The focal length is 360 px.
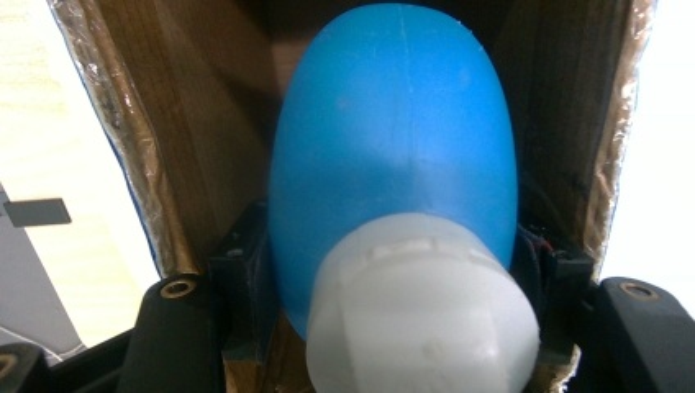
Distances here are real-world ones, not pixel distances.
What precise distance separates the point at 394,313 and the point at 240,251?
3.6 cm

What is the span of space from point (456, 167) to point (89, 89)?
0.071 metres

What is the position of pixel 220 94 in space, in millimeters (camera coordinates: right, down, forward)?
(-36, -29, 100)

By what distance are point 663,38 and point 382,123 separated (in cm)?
24.5

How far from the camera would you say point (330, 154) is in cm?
7.1

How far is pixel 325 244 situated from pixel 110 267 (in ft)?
0.979

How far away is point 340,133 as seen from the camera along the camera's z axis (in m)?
0.070

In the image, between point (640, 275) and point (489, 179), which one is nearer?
point (489, 179)

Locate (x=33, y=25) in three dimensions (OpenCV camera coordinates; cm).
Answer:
(-19.7, -10.8, 22.3)

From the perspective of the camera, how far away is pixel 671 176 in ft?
0.809

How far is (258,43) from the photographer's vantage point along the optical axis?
182 millimetres

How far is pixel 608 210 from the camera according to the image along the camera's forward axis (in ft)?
0.249

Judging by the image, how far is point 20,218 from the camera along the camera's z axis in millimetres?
278

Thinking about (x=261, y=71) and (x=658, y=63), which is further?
(x=658, y=63)

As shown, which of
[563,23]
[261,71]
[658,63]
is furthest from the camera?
[658,63]

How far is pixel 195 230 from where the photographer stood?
75 millimetres

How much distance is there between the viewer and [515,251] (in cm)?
8.2

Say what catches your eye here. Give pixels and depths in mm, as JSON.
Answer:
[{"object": "blue bottle", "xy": [394, 154], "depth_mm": 69}]
